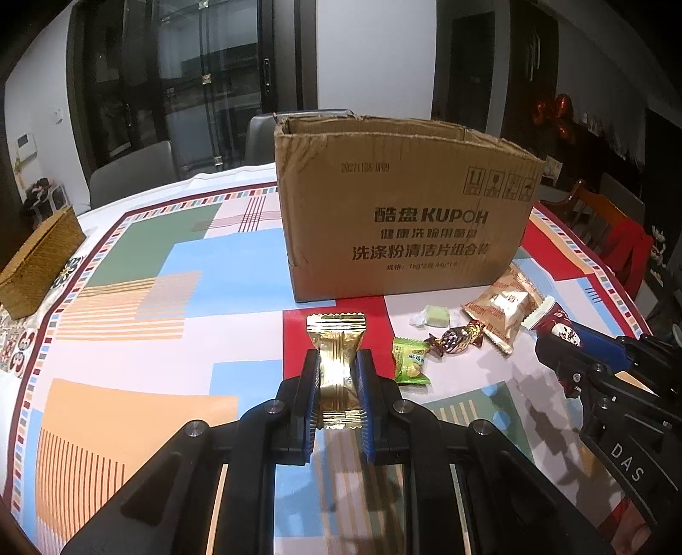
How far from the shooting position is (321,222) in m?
0.186

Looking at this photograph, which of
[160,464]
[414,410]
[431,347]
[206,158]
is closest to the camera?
[160,464]

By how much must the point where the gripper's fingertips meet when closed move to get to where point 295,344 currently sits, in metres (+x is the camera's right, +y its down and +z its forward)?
(-0.035, 0.011, 0.085)

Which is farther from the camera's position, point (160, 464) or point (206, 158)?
point (206, 158)

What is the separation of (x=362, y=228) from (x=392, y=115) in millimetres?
1264

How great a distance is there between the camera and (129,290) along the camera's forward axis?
26.4 cm

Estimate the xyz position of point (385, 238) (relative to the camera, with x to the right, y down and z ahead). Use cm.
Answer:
(3.8, -4.0, 20.2)

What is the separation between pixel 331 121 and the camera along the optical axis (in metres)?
0.253

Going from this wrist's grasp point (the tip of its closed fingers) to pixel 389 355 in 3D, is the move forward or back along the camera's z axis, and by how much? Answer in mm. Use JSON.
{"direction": "forward", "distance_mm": 77}

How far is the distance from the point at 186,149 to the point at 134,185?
0.842 m

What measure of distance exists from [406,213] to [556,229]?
43.9cm

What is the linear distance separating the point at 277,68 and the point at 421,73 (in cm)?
72.6

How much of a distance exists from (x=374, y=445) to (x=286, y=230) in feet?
0.528

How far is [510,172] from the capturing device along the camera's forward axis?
165 millimetres

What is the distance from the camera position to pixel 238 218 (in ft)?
1.238

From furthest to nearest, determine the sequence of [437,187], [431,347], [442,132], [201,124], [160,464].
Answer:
[201,124] > [442,132] > [431,347] > [437,187] > [160,464]

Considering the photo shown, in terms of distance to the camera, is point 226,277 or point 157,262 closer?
point 226,277

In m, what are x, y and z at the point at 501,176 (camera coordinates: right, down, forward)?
(0.132, -0.092, 0.168)

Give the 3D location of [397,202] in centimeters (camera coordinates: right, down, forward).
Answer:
(4.3, -6.4, 18.1)

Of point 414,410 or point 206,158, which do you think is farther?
point 206,158

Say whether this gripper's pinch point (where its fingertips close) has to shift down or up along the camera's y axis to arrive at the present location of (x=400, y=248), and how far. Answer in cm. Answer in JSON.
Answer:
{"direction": "up", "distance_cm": 6.9}

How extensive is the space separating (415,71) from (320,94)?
19.64 inches

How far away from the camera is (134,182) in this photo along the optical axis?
0.572 meters

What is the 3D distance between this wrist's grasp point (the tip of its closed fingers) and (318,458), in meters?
0.080

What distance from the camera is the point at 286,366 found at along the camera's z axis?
0.655ft

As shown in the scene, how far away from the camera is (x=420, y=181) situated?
0.558 feet

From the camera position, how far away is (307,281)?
0.224 metres
